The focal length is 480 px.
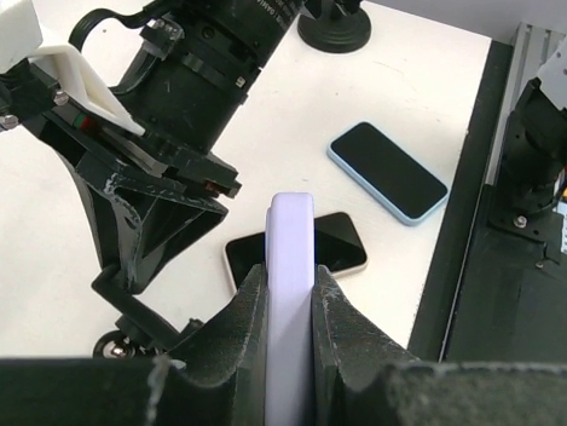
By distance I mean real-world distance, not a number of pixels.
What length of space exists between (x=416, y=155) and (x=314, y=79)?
0.596 ft

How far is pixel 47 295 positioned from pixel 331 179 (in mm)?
336

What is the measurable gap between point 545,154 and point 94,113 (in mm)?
486

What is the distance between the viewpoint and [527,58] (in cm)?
71.3

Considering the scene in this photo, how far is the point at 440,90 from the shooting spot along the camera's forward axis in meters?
0.67

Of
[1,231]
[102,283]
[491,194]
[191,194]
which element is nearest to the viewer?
[191,194]

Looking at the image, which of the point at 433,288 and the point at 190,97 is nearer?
the point at 190,97

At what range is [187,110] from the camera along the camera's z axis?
0.23 m

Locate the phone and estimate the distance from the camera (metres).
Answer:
(293, 310), 0.118 metres

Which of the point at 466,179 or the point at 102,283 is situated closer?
the point at 102,283

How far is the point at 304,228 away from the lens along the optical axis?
0.425 feet

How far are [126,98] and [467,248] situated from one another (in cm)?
43.2

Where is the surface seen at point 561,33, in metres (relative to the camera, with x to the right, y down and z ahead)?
(0.445, -0.288, 0.743)

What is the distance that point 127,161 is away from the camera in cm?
21.0

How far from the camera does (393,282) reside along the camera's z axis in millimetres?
509

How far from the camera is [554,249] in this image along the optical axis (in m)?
0.53

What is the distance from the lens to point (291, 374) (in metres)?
0.11

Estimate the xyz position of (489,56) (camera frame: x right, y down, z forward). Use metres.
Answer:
(0.315, -0.240, 0.718)
